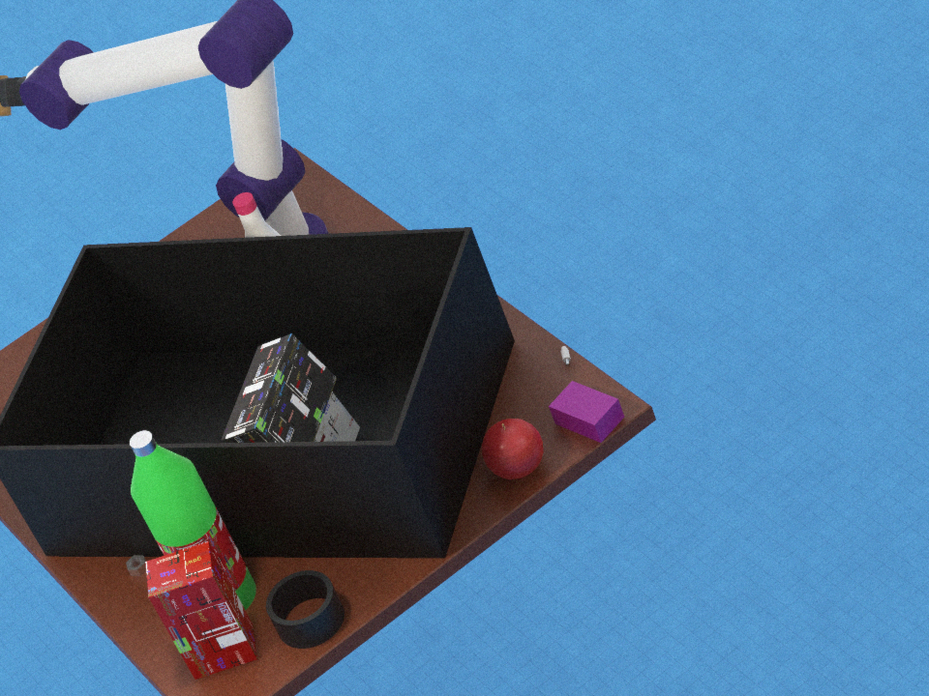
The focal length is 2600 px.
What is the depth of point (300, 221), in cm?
389.4
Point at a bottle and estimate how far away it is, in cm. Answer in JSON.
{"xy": [183, 509], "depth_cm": 330.2}
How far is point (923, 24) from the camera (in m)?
5.21
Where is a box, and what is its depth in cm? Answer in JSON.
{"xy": [200, 610], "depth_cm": 329.9}
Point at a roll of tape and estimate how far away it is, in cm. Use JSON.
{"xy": [298, 594], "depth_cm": 341.4}
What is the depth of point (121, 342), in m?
3.83
